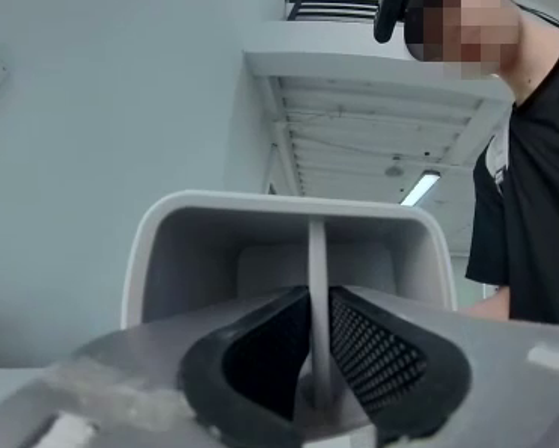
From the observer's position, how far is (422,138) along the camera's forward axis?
188.8 cm

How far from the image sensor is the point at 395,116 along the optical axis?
1.745 metres

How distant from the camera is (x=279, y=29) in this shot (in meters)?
1.232

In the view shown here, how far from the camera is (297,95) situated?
1.808 m

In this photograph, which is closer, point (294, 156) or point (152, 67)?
point (152, 67)

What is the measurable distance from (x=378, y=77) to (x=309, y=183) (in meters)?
2.179

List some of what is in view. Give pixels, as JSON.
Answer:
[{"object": "box", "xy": [169, 242]}]

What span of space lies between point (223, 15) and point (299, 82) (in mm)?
915

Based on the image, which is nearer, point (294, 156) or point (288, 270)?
point (288, 270)

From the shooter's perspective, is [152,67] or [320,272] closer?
[320,272]

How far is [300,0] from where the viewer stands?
1599mm

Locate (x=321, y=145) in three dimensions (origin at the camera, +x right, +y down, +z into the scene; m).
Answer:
(0.464, -0.868, 2.406)

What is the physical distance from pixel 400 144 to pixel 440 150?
47.4 cm

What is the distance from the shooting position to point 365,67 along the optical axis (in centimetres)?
113.9

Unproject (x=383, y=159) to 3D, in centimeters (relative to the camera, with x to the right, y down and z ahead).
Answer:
(120.0, -72.3, 238.1)

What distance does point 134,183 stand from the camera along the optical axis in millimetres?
749

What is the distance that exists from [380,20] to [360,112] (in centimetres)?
181.9

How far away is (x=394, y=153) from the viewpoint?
7.303ft
